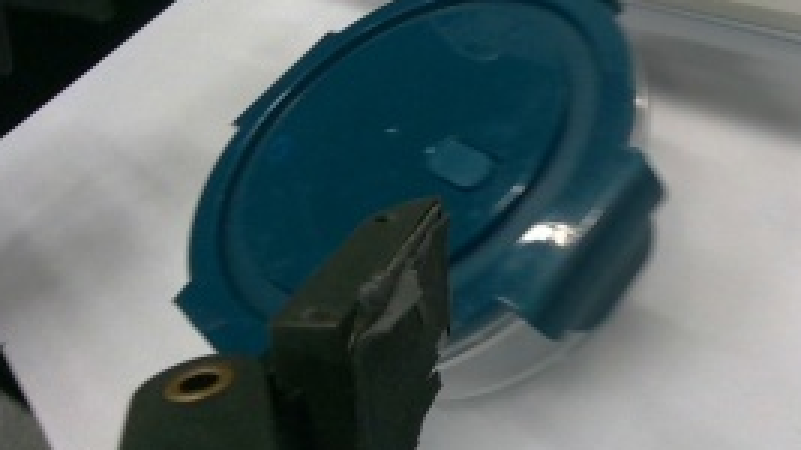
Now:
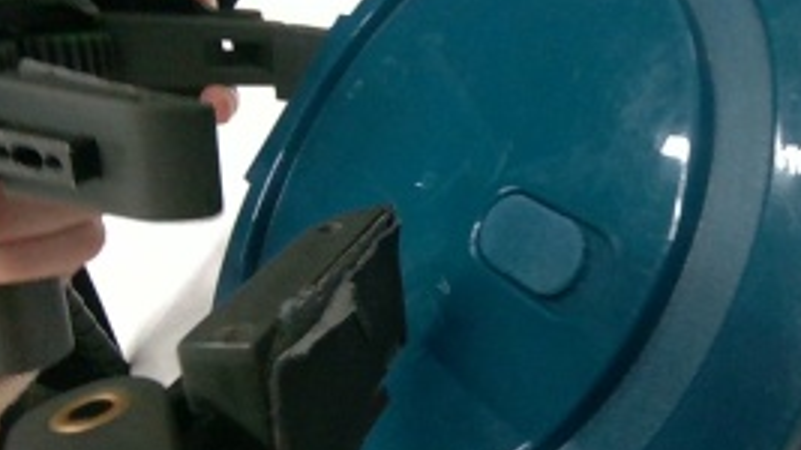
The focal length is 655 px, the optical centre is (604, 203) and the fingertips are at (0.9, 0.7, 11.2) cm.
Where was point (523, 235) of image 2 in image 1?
[455, 160]
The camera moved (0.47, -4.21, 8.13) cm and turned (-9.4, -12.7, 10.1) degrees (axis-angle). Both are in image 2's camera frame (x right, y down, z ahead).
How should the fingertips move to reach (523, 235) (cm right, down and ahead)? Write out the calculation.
In image 1: (455, 160)
Lens distortion: small
Corrected for the turn = (455, 160) rotated by (9.4, 12.7, -10.1) degrees = (586, 67)
Shift in y = 67 − 235 = -168 px
Pixels from centre = 67 − 203 = -136 px
Depth = (focal length × move down − pixels from centre × move ahead) ÷ shift = (655 × (-4.21) − (-136) × 8.13) ÷ (-168) = (-2757.55 − (-1105.68)) ÷ (-168) = -1651.87 ÷ (-168) = 9.8 cm
Right of the camera = (x − centre x) × depth ÷ focal length = (523 − 604) × 9.8 ÷ 655 = -1.2 cm
Down from the camera = (y − centre y) × depth ÷ focal length = (235 − 203) × 9.8 ÷ 655 = 0.5 cm
Offset = (right, down, depth) − fingertips = (-1.2, 0.5, 9.8) − (0.9, 0.7, 11.2) = (-2.1, -0.2, -1.4) cm
If I closed now, would that point be between the fingertips? maybe
